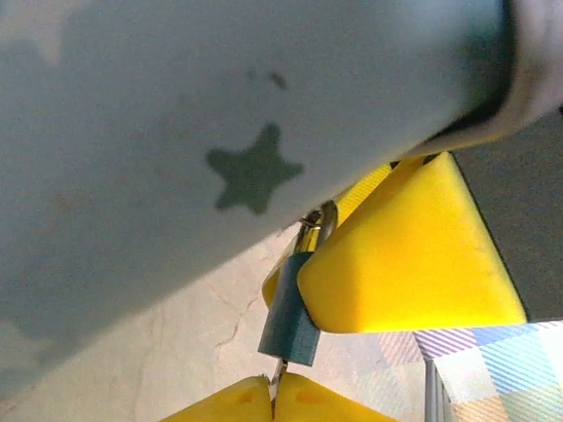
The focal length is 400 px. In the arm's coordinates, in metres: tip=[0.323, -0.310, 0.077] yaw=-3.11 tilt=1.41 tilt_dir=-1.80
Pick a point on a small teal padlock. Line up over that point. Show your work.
Small teal padlock: pixel (291, 323)
Where the gripper would land: (272, 400)
Gap right in the image ≈ -0.011 m (measured in the arm's xy plane; from this camera angle, the point appears right of the landing spot)
Gap up in the image ≈ 0.010 m
Image right, in the arm's axes = (cos(yaw), sin(yaw)) = (cos(-3.11), sin(-3.11)) = (-1.000, -0.032)
Image up, in the arm's axes = (-sin(yaw), cos(yaw)) = (0.032, -1.000)
Move = gap right × image right + gap up × image up = -0.011 × (-1.000, -0.032) + 0.010 × (0.032, -1.000) = (0.011, -0.010) m
Goal = tip + move = (0.323, -0.310) + (0.011, -0.010) = (0.334, -0.320) m
Length of the move = √(0.011² + (-0.010)²) = 0.015 m
Lined up already (within 0.02 m)? 0.015 < 0.02, so yes
